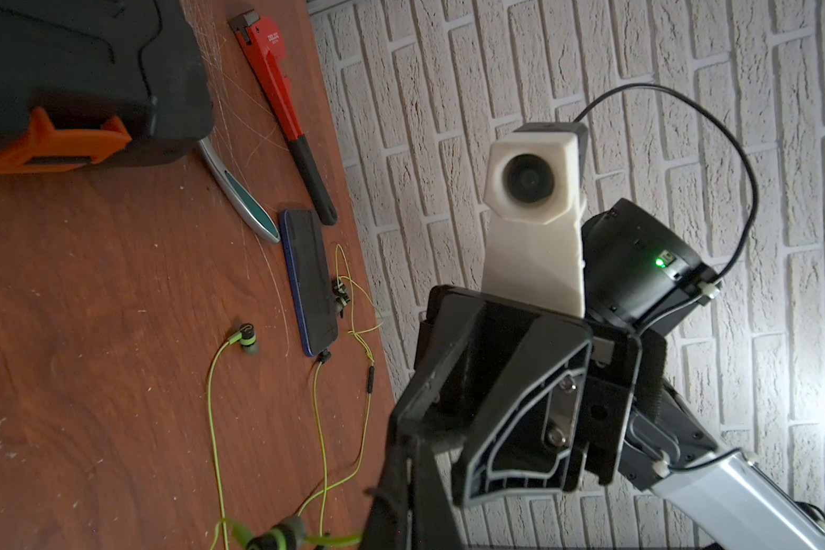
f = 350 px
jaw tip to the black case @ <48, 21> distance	17.1 cm
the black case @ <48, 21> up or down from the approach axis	up
